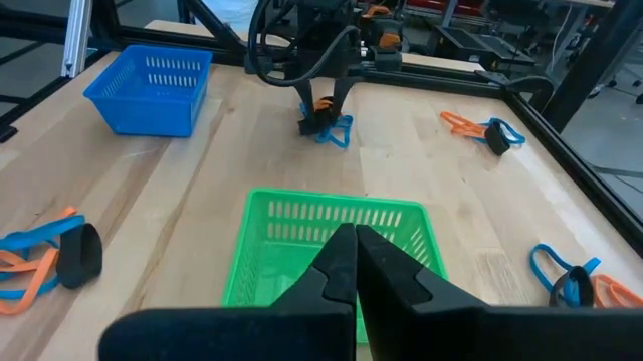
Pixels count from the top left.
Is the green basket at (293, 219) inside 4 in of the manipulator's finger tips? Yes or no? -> no
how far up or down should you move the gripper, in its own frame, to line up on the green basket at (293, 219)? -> down: 2.9 in
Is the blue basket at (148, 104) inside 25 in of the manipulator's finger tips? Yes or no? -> yes
